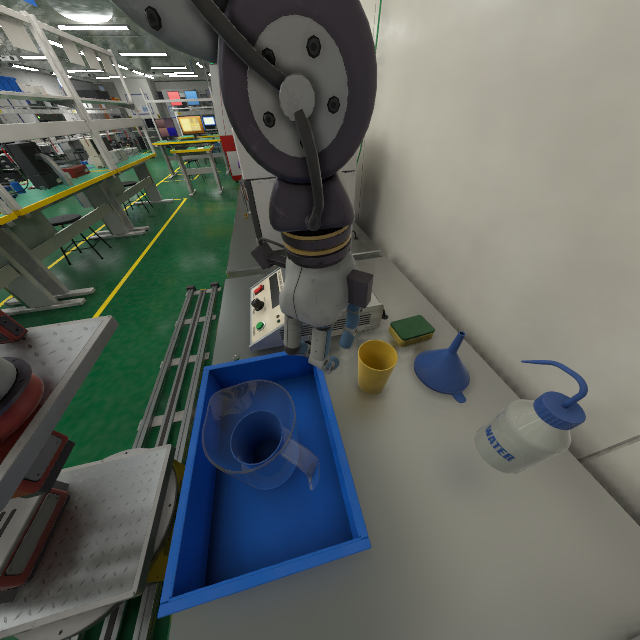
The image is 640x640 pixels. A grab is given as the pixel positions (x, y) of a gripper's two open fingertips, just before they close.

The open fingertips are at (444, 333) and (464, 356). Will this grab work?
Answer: Yes

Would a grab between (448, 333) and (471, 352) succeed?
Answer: Yes

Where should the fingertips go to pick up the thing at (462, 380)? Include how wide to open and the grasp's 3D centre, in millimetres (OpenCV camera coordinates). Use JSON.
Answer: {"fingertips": [[443, 331], [470, 362]], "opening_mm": 81, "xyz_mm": [269, 51, 441]}

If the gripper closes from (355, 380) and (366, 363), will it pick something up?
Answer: Yes

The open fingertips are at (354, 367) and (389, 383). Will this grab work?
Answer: Yes

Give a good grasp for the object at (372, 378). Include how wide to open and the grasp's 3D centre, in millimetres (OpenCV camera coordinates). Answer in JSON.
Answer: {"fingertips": [[353, 366], [394, 383]], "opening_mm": 81, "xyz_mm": [101, 104, 429]}

